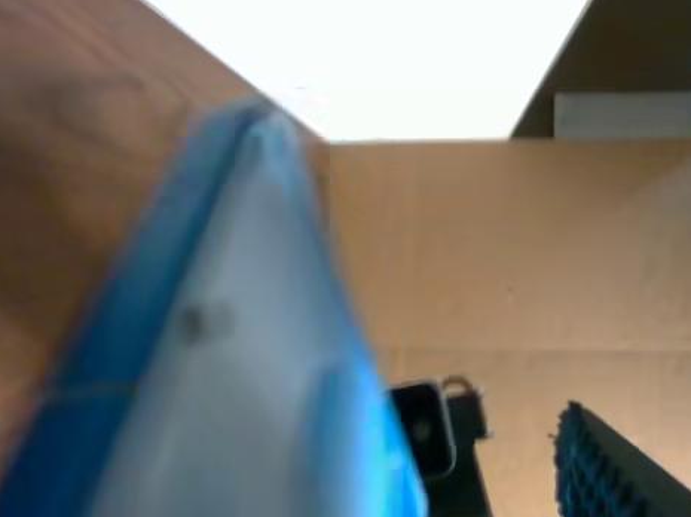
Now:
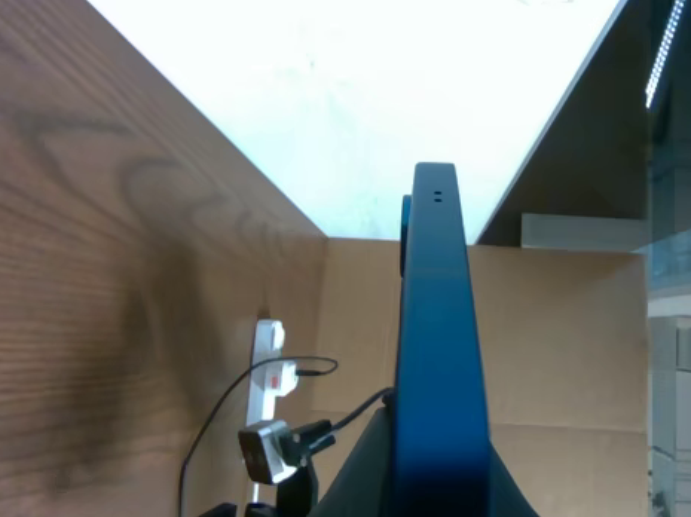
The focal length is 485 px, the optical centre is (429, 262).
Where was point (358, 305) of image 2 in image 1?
[373, 222]
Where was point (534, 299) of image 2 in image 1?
[585, 201]
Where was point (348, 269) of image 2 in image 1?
[357, 180]
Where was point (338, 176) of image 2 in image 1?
[314, 43]
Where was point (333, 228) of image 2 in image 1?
[333, 129]
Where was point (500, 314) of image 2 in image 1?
[543, 222]
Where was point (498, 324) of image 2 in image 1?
[542, 234]
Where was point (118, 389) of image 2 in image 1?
out of view
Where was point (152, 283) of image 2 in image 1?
out of view
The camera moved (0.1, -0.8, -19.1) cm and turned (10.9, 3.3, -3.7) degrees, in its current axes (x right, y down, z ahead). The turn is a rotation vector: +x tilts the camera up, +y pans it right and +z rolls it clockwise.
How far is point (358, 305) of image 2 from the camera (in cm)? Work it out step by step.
In image 1: (373, 222)
Lens distortion: small
With the camera's turn undone = (373, 222) rotated by (-10.9, -3.3, 3.7) degrees = (344, 310)
Shift in x = 344 − 358 = -14 px
Pixels from centre = 344 − 429 = -85 px
Depth = (focal length × move right − pixels from centre × move ahead) ÷ shift = (485 × 0.1 − (-85) × (-19.1)) ÷ (-14) = (48.5 − 1623.5) ÷ (-14) = -1575 ÷ (-14) = 112.5 cm
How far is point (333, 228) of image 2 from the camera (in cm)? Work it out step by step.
In image 1: (333, 129)
Lens distortion: small
With the camera's turn undone = (333, 129) rotated by (-10.9, -3.3, 3.7) degrees = (313, 217)
Shift in x = 313 − 333 = -20 px
Pixels from centre = 313 − 429 = -116 px
Depth = (focal length × move right − pixels from centre × move ahead) ÷ shift = (485 × 0.1 − (-116) × (-19.1)) ÷ (-20) = (48.5 − 2215.6) ÷ (-20) = -2167.1 ÷ (-20) = 108.4 cm
